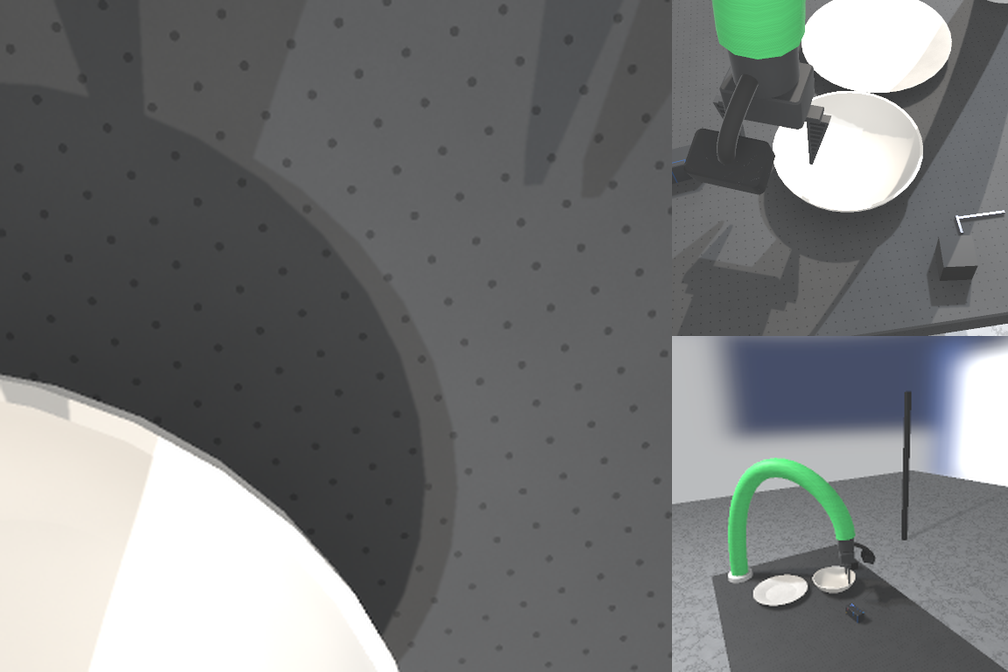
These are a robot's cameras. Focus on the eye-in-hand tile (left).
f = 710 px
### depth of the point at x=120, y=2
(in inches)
About 4.6 inches.

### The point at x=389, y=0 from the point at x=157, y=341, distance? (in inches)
About 2.8 inches.

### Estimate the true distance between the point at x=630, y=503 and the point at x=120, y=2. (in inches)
About 5.2 inches.

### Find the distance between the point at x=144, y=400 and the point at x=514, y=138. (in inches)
About 3.3 inches.

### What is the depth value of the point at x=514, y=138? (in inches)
About 4.8 inches.

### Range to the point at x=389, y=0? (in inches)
About 4.6 inches.

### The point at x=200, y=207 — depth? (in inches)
About 5.0 inches.

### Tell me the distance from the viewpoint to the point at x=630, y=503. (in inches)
About 5.7 inches.

